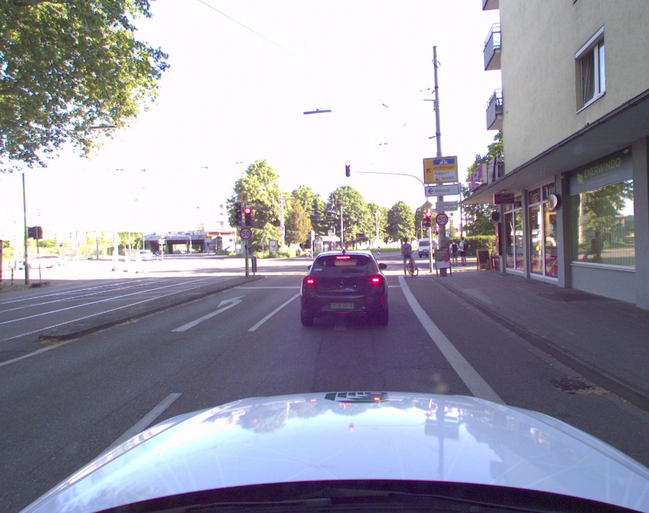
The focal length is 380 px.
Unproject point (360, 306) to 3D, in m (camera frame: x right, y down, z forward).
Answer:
(0.68, 0.89, 6.95)

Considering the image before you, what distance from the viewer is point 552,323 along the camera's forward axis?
20.3 ft

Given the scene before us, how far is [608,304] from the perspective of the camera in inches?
293

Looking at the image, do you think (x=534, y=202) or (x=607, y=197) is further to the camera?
(x=534, y=202)

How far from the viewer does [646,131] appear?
6.31 metres

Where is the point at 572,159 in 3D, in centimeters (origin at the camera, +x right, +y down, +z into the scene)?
(580, -224, 847)

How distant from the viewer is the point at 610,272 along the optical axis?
8.23m

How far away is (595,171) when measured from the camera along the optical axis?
857 cm

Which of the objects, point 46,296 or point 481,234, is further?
point 481,234

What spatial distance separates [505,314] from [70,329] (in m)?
7.99

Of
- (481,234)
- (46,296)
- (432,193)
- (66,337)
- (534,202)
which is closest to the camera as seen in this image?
(66,337)

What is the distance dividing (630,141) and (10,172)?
27053mm

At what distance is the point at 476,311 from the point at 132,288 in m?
13.4

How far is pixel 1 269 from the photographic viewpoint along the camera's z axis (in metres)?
18.5

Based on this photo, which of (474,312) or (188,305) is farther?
(188,305)

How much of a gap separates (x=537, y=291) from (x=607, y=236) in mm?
2179

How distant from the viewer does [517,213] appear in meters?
14.7

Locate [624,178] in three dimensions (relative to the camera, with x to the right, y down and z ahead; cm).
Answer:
(631, -161, 756)

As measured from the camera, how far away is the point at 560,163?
9.02 metres

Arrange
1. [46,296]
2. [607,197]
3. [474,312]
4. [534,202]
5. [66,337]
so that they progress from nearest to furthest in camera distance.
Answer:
[66,337]
[474,312]
[607,197]
[534,202]
[46,296]

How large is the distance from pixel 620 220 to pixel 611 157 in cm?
167

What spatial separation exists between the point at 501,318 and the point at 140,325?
710 cm

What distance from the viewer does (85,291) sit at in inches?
603
